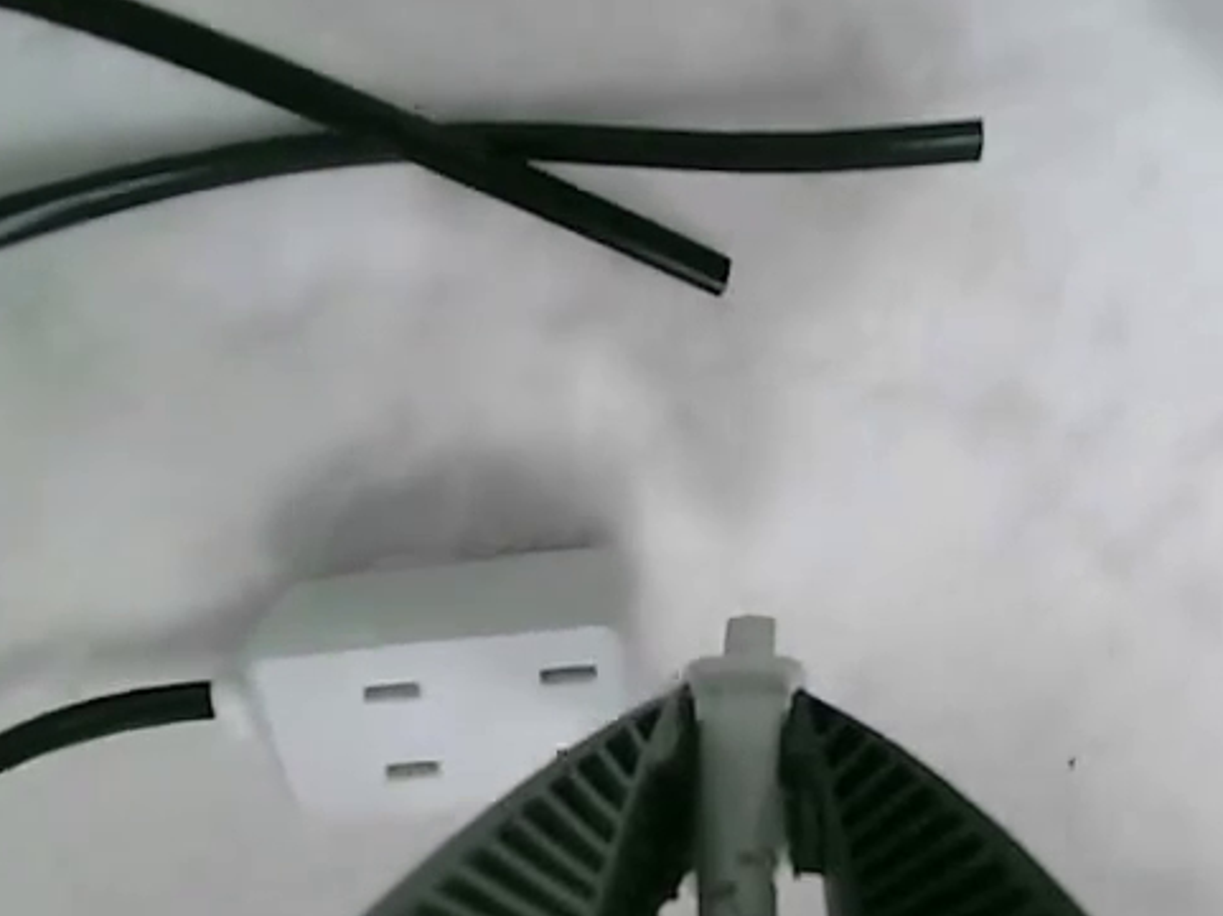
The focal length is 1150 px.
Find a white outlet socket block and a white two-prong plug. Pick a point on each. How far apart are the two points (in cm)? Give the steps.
White outlet socket block: at (438, 673), depth ≈ 14.7 cm
White two-prong plug: at (736, 784), depth ≈ 12.4 cm
Offset in the image plane ≈ 4.0 cm
Depth offset = 14.7 − 12.4 = 2.3 cm
Distance = √(offset in the image plane² + depth offset²) = √(4.0² + 2.3²) = 4.6 cm
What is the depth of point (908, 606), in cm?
17.3
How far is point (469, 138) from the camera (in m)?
0.138
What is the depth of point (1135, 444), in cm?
16.7
